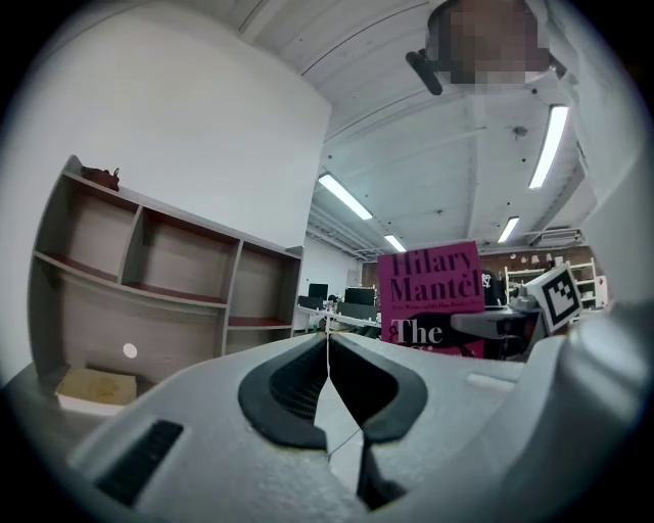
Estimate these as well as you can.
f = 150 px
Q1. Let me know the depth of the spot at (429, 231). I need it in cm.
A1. 352.2 cm

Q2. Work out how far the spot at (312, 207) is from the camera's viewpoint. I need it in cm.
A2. 295.3 cm

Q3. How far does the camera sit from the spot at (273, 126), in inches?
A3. 27.3 in

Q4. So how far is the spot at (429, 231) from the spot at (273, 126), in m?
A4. 4.081 m

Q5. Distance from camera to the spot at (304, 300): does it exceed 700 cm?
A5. No

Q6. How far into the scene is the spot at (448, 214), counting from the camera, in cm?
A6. 268.0 cm

